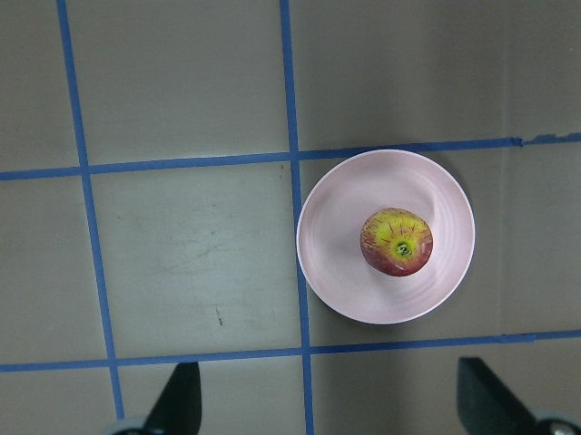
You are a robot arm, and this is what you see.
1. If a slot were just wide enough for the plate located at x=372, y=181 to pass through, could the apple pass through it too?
Yes
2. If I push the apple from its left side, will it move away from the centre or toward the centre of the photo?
Away from the centre
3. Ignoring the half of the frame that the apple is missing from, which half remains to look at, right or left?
Right
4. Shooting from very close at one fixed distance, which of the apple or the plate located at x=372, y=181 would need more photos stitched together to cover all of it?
The plate
